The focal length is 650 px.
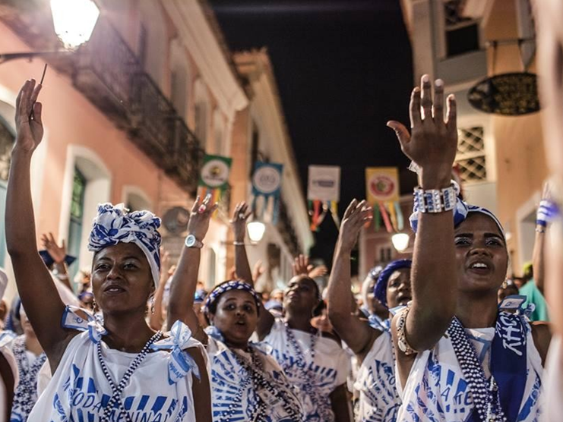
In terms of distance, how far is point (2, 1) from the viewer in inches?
307

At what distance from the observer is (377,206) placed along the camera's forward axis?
1361 centimetres

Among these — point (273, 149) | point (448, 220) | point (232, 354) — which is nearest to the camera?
point (448, 220)

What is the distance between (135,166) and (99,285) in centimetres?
1026

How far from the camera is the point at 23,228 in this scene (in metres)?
2.59

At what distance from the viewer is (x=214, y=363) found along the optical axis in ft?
13.7

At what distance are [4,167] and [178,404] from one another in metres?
6.58

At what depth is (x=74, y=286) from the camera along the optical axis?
9980 mm

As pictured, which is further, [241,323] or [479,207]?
[241,323]

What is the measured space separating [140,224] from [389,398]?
202cm

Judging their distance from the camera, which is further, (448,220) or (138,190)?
(138,190)

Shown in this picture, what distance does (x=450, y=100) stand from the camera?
1899 mm

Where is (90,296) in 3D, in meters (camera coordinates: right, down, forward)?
(-1.69, 0.76, 5.77)

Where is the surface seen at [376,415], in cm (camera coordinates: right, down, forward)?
(59, 126, 401)

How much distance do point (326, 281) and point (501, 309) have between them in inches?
657

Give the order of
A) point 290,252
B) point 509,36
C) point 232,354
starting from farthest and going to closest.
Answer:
point 290,252 > point 509,36 > point 232,354

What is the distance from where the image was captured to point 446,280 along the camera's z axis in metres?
1.93

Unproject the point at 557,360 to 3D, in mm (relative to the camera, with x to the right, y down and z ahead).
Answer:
(485, 263, 1143)

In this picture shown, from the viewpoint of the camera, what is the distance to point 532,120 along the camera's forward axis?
10679 mm

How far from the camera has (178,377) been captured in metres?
2.66

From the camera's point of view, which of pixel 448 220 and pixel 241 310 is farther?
pixel 241 310

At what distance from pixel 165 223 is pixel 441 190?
1124 cm

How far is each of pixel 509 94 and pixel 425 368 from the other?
752 cm
